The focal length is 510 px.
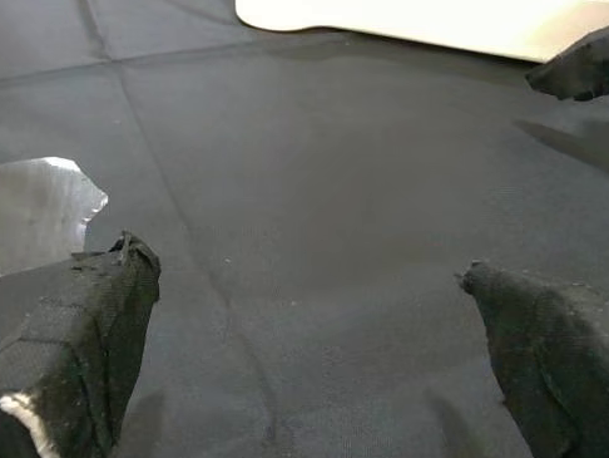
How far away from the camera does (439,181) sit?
213mm

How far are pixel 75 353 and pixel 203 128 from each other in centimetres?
17.2

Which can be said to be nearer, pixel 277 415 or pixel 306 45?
pixel 277 415

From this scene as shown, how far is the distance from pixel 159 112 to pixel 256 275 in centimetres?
10.4

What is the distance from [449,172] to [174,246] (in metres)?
0.118

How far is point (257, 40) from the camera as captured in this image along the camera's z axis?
0.932ft

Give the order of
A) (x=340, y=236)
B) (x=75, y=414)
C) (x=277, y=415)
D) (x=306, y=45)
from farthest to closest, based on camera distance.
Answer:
(x=306, y=45)
(x=340, y=236)
(x=277, y=415)
(x=75, y=414)

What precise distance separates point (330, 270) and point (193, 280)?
0.153 ft

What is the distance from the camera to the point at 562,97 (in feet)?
0.747

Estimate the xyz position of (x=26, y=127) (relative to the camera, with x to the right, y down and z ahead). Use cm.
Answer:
(-12.4, -4.5, 21.8)

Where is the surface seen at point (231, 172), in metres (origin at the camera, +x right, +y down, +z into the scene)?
(-0.031, -0.023, 0.207)

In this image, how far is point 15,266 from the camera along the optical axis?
0.555 ft

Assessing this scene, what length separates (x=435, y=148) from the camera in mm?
227

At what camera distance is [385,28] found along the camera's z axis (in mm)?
282

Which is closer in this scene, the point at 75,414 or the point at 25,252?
the point at 75,414

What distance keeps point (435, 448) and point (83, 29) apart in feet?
0.911

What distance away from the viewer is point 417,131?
0.235 metres

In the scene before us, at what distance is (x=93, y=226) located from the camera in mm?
183

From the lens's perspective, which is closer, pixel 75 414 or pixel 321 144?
pixel 75 414

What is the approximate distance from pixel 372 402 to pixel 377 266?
0.049m

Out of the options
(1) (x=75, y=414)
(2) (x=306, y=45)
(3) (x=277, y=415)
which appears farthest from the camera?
(2) (x=306, y=45)

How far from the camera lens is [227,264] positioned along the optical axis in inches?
6.93

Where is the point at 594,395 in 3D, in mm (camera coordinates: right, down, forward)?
(39, 22, 70)
